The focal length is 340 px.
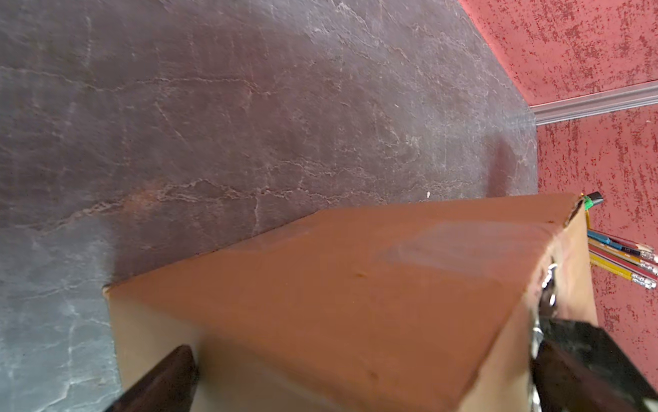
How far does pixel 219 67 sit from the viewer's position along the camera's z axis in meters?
0.20

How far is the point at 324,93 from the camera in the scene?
0.26 metres

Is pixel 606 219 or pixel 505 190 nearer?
pixel 505 190

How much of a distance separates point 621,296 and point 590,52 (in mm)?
426

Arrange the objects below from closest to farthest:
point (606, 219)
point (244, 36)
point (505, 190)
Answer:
point (244, 36) < point (505, 190) < point (606, 219)

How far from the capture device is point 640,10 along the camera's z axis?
43.0 centimetres

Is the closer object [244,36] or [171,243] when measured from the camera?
[171,243]

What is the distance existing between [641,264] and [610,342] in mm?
424

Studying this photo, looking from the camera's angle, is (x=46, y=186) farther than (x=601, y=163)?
No

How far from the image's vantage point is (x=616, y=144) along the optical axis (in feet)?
2.08

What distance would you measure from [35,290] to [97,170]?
0.157ft

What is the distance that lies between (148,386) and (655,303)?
0.79m

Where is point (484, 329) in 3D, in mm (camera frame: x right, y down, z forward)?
(30, 22, 65)

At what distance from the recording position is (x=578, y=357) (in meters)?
0.08

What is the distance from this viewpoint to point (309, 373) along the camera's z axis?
68 mm

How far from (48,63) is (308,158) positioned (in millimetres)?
141

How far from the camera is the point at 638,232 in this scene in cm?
59.1

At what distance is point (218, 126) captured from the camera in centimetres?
19.8

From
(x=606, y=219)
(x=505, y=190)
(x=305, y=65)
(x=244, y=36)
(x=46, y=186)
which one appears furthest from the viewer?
(x=606, y=219)

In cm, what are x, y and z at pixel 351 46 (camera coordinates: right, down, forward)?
(2.0, -12.8, 27.8)

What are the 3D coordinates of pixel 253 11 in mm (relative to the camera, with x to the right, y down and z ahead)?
(-48, -118, 214)

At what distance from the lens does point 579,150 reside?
0.68m

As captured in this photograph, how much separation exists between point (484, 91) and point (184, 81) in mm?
456
